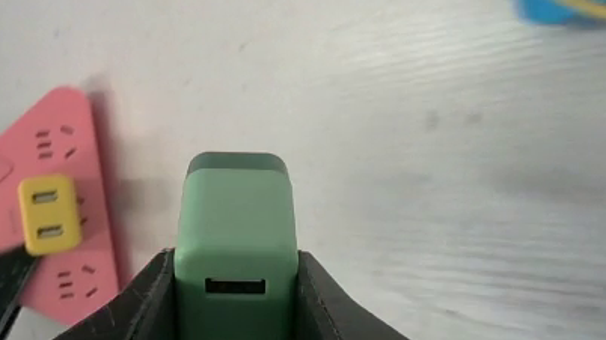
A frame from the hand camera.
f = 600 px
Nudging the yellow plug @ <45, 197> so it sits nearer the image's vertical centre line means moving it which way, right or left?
right
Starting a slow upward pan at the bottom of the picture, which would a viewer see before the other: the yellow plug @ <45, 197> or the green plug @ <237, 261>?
the green plug
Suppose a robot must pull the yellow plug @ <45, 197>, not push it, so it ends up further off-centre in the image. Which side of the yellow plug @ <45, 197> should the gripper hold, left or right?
left
